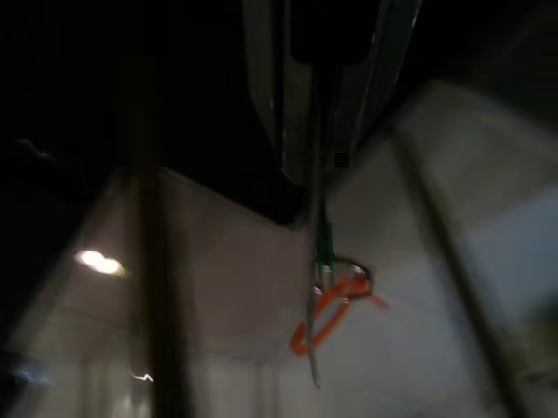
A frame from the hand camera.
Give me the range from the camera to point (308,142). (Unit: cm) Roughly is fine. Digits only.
8
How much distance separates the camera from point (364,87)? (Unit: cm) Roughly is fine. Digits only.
7
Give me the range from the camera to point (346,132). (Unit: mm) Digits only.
81
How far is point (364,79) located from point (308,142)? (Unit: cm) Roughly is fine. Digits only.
2
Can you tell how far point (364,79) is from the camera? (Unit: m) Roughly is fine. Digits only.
0.07
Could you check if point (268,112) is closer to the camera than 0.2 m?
Yep.
